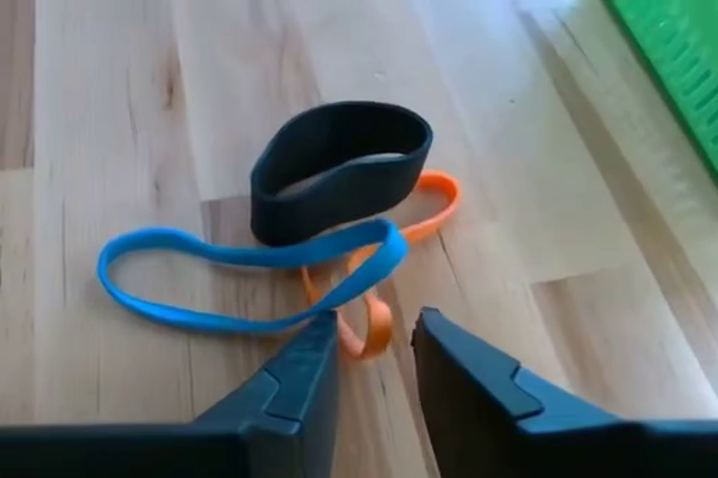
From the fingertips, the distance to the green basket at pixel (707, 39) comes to 15.4 centimetres.
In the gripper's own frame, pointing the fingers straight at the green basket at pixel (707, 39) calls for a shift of 11.5 centimetres to the right and 6.9 centimetres up.
